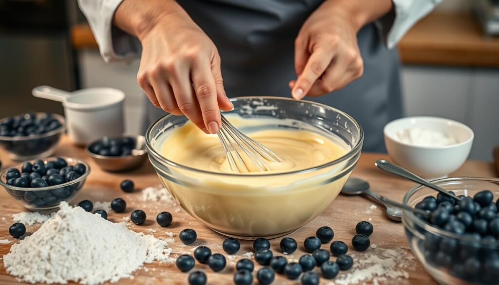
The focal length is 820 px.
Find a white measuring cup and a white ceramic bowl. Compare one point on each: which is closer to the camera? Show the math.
White measuring cup: pixel (88, 111), depth ≈ 107.7 cm
White ceramic bowl: pixel (429, 155), depth ≈ 93.1 cm
Depths: 93.1 < 107.7
Closer: white ceramic bowl
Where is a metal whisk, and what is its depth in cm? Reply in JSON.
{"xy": [244, 146], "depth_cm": 89.0}
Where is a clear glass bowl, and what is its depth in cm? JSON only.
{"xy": [247, 189], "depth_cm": 77.3}
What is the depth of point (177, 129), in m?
0.918
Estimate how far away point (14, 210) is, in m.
0.898
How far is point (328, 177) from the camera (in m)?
0.788
